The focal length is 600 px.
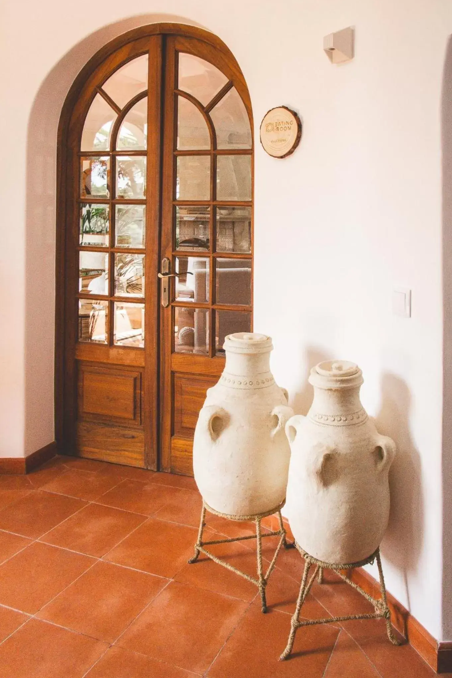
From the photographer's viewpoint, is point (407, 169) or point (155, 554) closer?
point (407, 169)

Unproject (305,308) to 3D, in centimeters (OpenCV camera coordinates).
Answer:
(35, -14, 266)

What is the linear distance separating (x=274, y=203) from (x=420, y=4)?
1032mm

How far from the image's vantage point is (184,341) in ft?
11.2

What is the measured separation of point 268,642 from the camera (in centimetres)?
212

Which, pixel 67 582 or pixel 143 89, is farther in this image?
pixel 143 89

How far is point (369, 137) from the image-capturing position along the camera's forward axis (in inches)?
87.9

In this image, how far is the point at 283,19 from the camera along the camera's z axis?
2653 millimetres

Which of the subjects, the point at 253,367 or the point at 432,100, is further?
the point at 253,367

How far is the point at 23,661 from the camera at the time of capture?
6.58ft

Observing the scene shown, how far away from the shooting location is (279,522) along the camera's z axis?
8.62ft

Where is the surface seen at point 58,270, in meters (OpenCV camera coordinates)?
(-1.01, -0.42, 3.64)

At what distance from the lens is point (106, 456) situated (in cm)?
368

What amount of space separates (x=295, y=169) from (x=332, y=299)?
24.2 inches

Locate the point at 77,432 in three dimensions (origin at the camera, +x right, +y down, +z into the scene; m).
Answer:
(-0.93, 0.59, 3.75)

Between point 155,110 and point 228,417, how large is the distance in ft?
6.15

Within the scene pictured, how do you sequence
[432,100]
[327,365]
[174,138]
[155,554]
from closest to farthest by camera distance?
[432,100], [327,365], [155,554], [174,138]

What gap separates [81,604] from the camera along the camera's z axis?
232cm

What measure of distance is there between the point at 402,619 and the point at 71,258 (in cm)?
263

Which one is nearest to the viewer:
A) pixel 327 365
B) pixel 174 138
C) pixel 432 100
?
pixel 432 100

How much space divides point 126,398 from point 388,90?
7.39ft

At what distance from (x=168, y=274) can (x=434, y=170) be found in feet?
5.83

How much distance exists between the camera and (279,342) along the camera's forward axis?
9.16 feet
